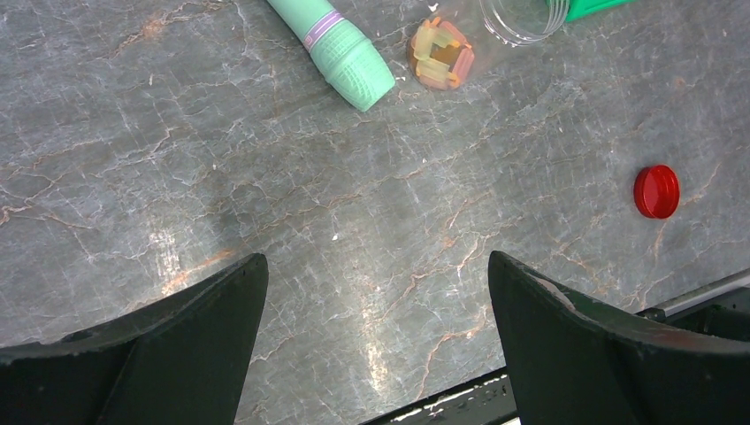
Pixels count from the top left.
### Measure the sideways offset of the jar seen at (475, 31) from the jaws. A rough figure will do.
That's 4 inches right.

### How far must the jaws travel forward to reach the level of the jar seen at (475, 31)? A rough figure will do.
11 inches more.

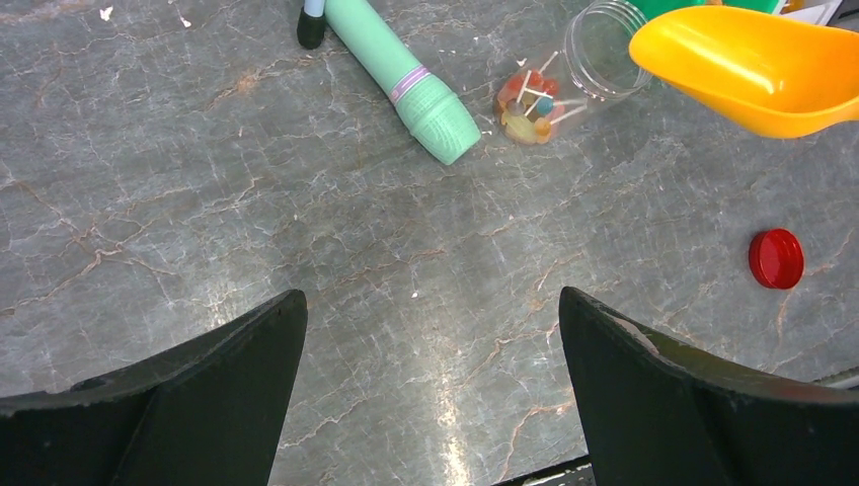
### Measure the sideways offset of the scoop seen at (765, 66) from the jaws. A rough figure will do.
That's 7 inches right.

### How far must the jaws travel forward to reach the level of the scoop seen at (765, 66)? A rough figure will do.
6 inches more.

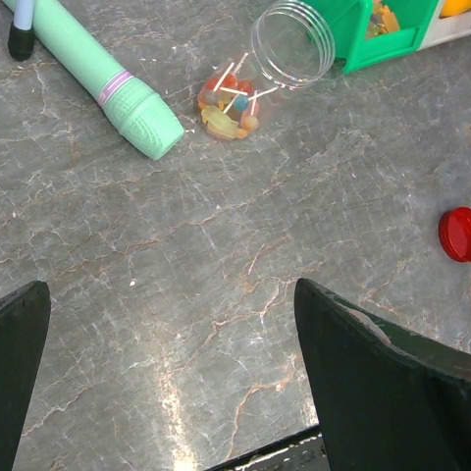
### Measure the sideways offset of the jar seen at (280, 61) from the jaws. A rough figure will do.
That's 3 inches right.

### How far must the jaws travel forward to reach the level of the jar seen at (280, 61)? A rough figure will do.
8 inches more.

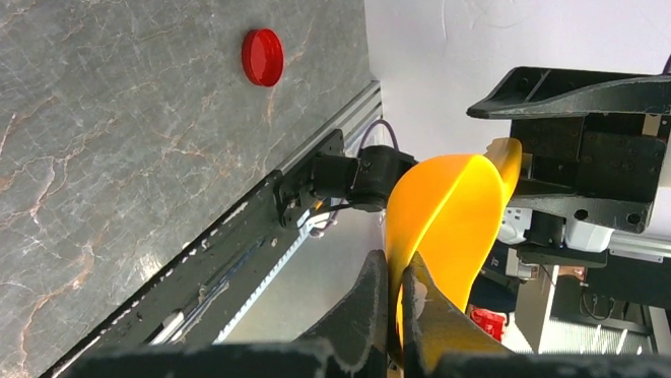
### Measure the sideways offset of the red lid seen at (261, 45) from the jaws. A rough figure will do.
That's 6 inches left.

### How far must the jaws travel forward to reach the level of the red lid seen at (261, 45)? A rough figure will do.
14 inches more.

